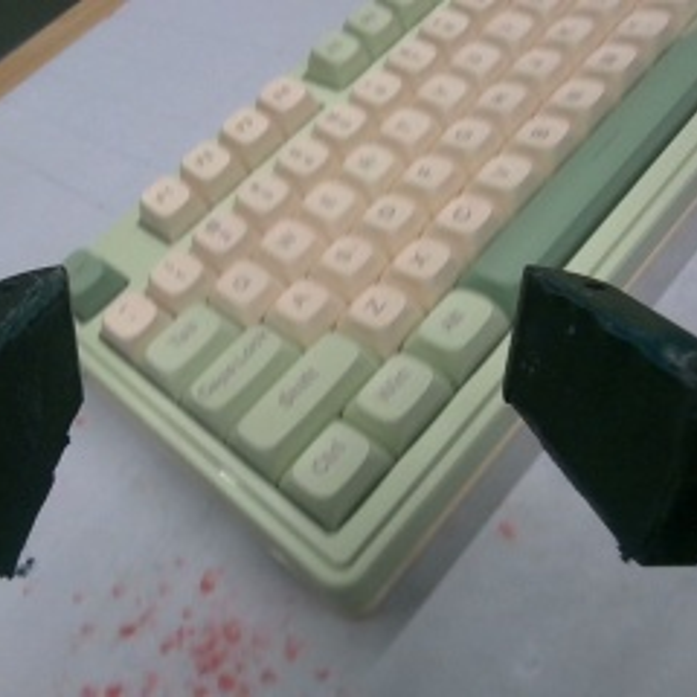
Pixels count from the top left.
I'm trying to figure out if the keyboard or the Ctrl key at column 335, row 471 is closer to the camera. Which?
a) the Ctrl key
b) the keyboard
Answer: a
Check whether the width of the Ctrl key at column 335, row 471 is under 4 centimetres.
a) No
b) Yes
Answer: b
